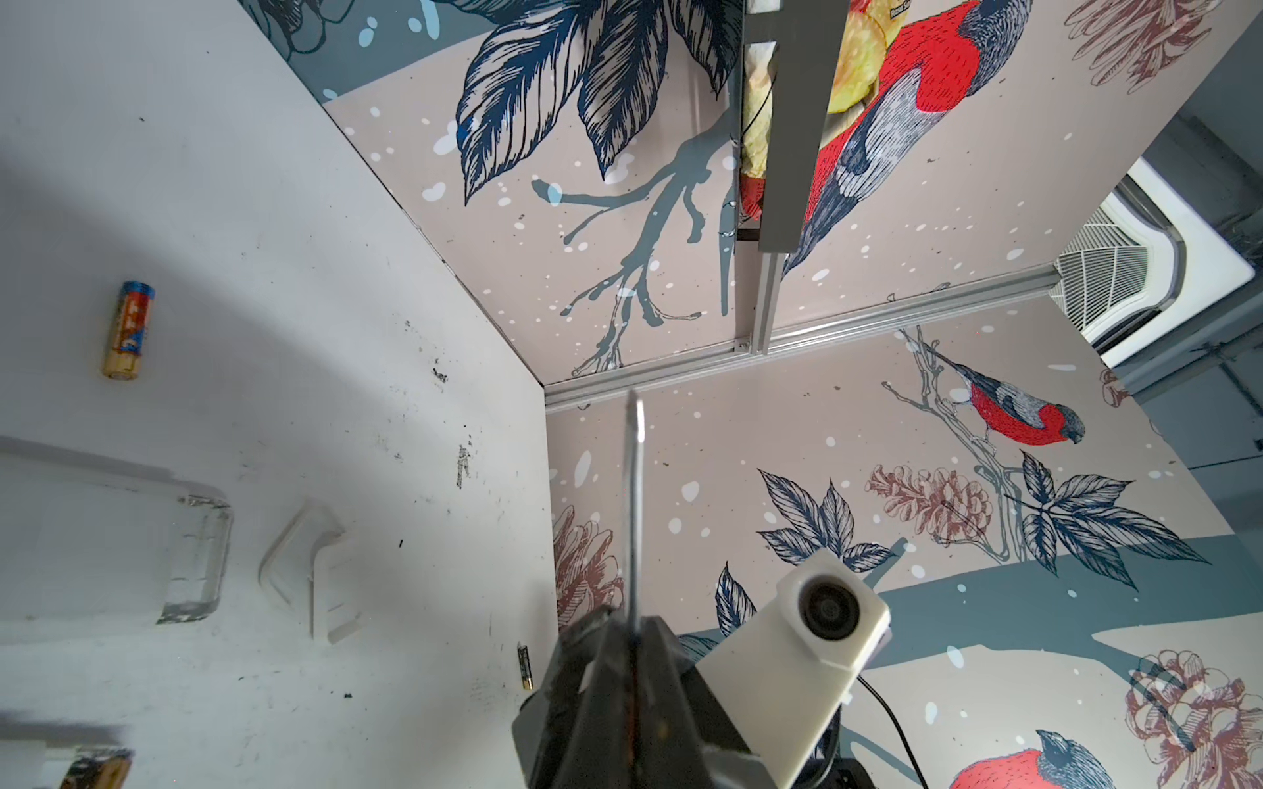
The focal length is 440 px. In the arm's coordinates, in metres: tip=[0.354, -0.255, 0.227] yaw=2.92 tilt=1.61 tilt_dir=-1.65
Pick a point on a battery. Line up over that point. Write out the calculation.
Battery: at (120, 368)
Where the gripper would land: left of the picture
Offset right in the picture ≈ -0.076 m (measured in the arm's xy plane; from this camera angle, the point appears right of the landing spot)
Offset up in the picture ≈ 0.112 m
Picture right, in the arm's axes = (cos(yaw), sin(yaw)) = (cos(2.92), sin(2.92)) = (-0.976, 0.220)
Picture up, in the arm's axes = (-sin(yaw), cos(yaw)) = (-0.220, -0.976)
Move = offset right * picture right + offset up * picture up = -0.076 * (-0.976, 0.220) + 0.112 * (-0.220, -0.976) = (0.050, -0.126) m
Target = tip + move = (0.354, -0.255) + (0.050, -0.126) = (0.404, -0.381) m
Length of the move = sqrt(0.050^2 + (-0.126)^2) = 0.136 m
Lined up already (within 0.02 m)? 0.136 >= 0.02, so no
